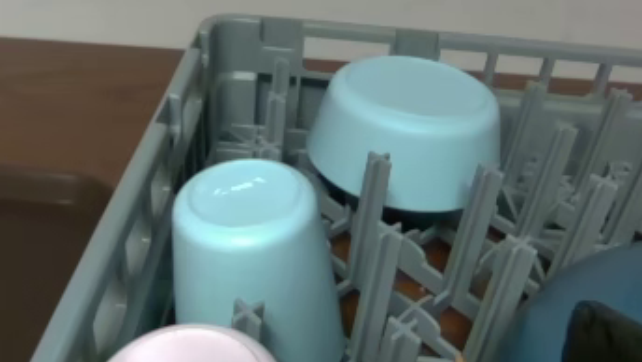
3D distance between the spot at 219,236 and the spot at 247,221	1.2 cm
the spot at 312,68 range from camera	47.4 cm
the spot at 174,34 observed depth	59.5 cm
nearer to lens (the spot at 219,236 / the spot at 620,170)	The spot at 219,236
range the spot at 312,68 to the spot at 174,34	19.5 cm
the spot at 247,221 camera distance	22.5 cm
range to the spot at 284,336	23.8 cm
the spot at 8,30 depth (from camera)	58.4 cm
